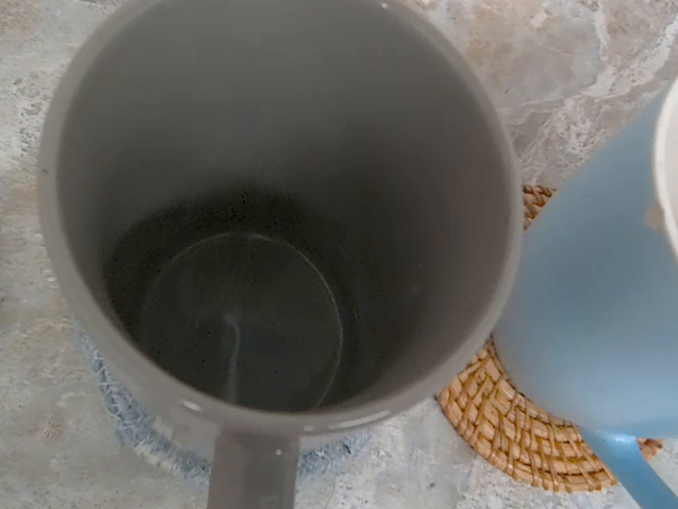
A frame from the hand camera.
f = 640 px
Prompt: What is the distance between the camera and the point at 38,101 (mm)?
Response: 226 millimetres

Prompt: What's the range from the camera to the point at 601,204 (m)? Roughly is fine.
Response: 0.16 metres

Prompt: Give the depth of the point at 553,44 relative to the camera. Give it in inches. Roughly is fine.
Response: 11 inches

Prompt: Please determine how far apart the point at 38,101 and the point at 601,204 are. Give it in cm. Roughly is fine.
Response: 19 centimetres

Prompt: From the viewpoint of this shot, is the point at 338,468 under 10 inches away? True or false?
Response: true

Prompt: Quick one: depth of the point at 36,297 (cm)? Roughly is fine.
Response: 20 centimetres

